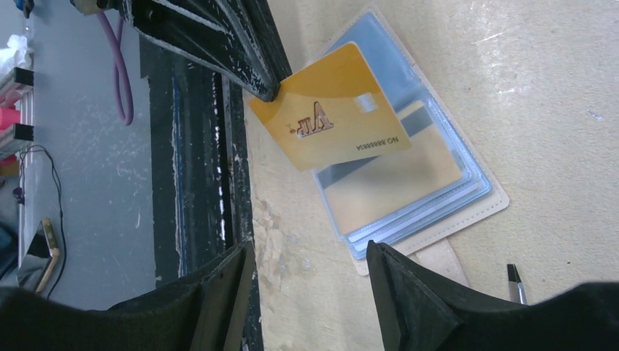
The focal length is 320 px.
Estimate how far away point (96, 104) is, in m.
0.448
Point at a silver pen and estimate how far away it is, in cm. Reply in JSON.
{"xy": [517, 287], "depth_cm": 16.5}
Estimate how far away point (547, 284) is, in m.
0.162
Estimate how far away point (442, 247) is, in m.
0.190
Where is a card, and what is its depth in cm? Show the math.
Pixel: (331, 123)
Opposite edges: (300, 71), (351, 160)
Apparent size = √((351 - 300)² + (160 - 71)²) = 103 px
Real size ≈ 5.2 cm
Distance from the camera = focal length · real size / apparent size = 320 · 5.2 / 103 = 16.2 cm
